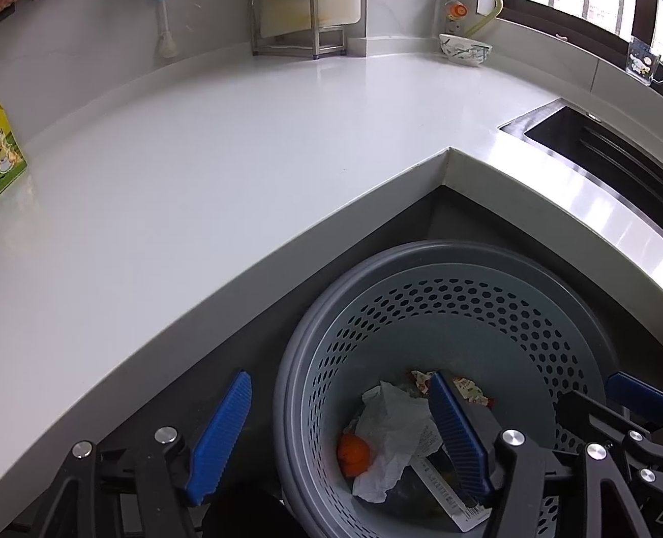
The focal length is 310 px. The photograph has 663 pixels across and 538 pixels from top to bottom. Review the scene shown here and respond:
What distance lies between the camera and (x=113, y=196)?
0.20 metres

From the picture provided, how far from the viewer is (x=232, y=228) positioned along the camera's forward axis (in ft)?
0.52

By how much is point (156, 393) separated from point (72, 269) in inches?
3.91

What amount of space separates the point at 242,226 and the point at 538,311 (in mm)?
249

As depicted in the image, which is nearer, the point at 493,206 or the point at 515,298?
the point at 493,206

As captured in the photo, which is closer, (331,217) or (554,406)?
(331,217)

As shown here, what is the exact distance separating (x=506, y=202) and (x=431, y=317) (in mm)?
138

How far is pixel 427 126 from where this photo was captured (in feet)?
0.81

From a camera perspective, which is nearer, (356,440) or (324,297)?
(324,297)

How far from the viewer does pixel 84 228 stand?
0.17 m

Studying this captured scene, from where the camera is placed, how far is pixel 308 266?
0.571 feet

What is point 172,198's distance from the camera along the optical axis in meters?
0.18

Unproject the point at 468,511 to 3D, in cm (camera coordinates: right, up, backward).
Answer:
(12.7, -22.3, -20.3)

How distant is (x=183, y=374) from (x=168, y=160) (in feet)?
0.58

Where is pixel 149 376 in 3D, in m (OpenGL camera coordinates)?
(-0.088, -0.049, -0.124)

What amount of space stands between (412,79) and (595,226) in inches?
12.81

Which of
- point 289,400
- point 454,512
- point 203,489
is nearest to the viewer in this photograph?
point 203,489

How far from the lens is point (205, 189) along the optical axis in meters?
0.19

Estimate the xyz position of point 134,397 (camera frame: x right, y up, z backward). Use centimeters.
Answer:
(-9.8, -6.0, -12.1)

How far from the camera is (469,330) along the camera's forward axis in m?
0.30

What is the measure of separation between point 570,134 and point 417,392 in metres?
0.57

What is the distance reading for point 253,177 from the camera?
0.19 meters

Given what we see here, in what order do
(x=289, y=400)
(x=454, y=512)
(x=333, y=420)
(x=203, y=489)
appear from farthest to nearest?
(x=333, y=420), (x=454, y=512), (x=289, y=400), (x=203, y=489)
